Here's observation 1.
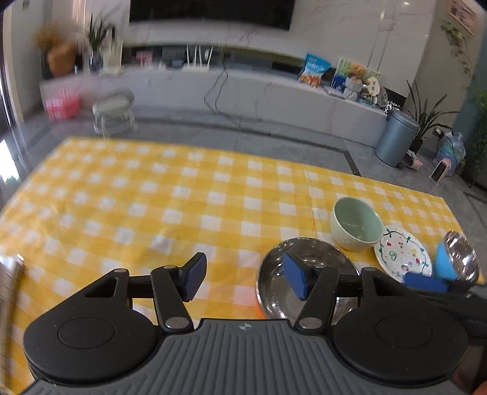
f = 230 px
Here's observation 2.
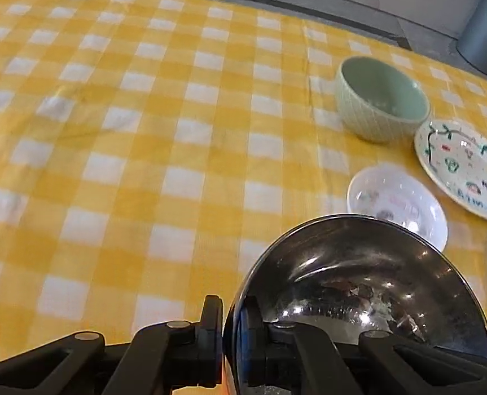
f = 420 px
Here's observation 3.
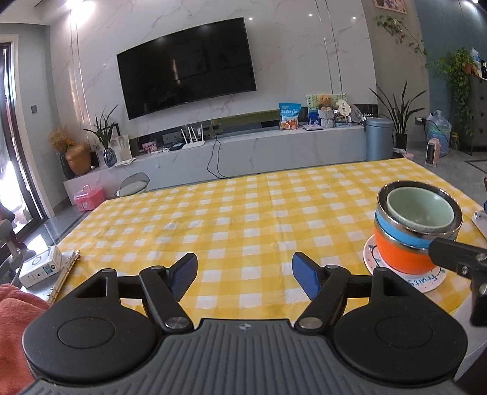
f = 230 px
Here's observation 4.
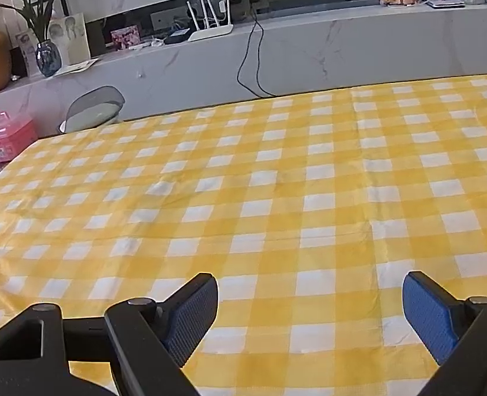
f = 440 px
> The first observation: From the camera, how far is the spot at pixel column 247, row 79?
About 1411mm from the camera.
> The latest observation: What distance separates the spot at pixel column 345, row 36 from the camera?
The camera is 1719mm from the spot at pixel column 345, row 36.
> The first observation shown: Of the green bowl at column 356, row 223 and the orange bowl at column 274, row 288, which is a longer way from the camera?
Looks like the green bowl.
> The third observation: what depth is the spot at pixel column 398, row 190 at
Depth: 258mm.
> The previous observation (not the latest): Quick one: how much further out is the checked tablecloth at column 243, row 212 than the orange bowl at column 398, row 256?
Something like 304mm.
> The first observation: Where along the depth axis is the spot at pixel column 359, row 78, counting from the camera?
1444mm or so.
